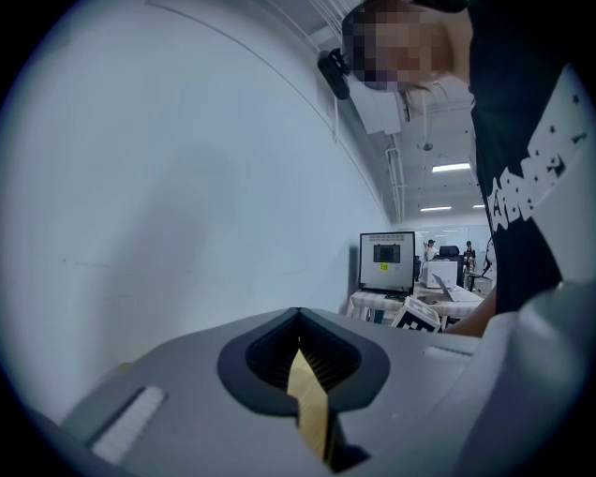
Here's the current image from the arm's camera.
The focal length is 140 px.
**Given 100 cm, is point column 310, row 233 nearer the camera than that? Answer yes or no.**
yes

**Checking: how far is the monitor @ column 387, row 262 from point column 215, row 124? Give it in centimetres. Number only.**
125.8

**So how far away from us is the monitor @ column 387, row 262 in this picture? Give it in centimetres. Number only.**
94.9

**i need the depth for point column 411, row 165
Give it in centimetres. Number only.**
314.6

**I need to know which of point column 230, row 259 and point column 280, row 202 is farther from the camera.**
point column 280, row 202

**Distance from camera: which is greater, point column 388, row 155 or point column 215, row 124?**
point column 388, row 155

